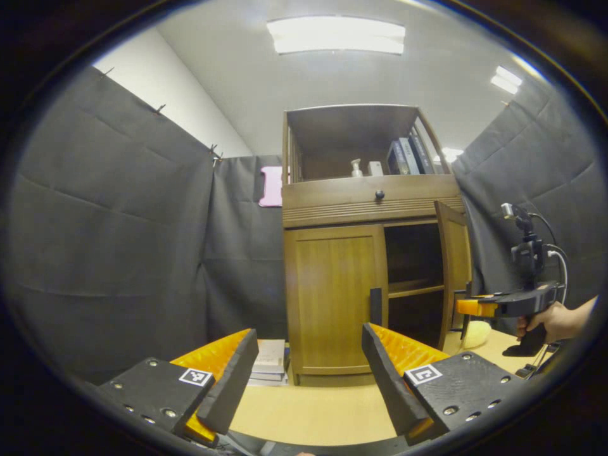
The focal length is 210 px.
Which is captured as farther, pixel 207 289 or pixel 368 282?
pixel 207 289

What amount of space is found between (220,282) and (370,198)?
938 mm

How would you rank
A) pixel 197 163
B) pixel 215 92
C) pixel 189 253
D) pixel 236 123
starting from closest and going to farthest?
pixel 189 253
pixel 197 163
pixel 215 92
pixel 236 123

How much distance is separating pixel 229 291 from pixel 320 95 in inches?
98.00

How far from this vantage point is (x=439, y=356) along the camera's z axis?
7.3cm

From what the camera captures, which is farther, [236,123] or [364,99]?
[236,123]

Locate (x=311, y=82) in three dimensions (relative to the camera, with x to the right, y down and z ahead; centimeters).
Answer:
(8.4, -191.6, 177.0)

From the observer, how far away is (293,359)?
1.600 ft

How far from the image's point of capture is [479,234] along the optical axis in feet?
3.40

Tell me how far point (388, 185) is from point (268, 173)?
96.7cm

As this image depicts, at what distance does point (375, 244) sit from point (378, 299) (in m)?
0.17

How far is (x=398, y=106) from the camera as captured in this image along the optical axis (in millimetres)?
682

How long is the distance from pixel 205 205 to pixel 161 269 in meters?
0.58

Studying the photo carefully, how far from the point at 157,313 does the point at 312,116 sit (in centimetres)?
124.4

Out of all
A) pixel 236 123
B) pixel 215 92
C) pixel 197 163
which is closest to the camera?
pixel 197 163

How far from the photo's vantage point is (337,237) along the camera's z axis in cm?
56.4

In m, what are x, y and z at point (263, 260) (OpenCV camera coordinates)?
(-0.232, 0.209, 1.115)

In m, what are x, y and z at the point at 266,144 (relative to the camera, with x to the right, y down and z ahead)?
(-0.583, -1.485, 2.897)

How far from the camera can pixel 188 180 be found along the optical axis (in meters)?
1.10

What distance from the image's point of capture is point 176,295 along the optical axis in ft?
2.60

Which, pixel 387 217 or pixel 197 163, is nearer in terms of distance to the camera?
pixel 387 217

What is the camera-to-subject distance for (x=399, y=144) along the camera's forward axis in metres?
0.74

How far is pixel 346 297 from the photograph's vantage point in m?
0.52
